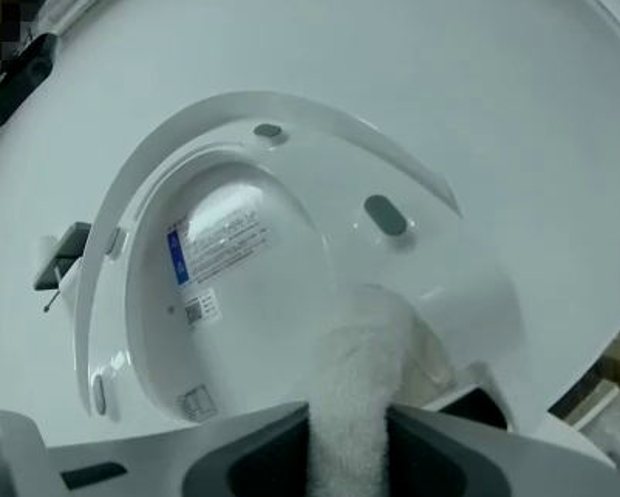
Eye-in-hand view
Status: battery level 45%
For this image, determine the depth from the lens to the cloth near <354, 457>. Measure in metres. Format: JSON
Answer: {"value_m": 0.066}
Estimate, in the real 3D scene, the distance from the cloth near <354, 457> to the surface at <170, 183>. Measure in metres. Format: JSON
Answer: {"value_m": 0.358}
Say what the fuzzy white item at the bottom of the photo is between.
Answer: It is between the two dark pads of the gripper.
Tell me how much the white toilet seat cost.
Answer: I can't tell what the toilet seat cost from this photo.
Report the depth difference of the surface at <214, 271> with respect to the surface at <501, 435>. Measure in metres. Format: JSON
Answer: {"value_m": 0.231}
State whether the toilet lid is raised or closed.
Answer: It looks raised.
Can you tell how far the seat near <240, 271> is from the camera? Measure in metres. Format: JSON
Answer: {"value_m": 0.269}
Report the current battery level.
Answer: The battery level is 45%.
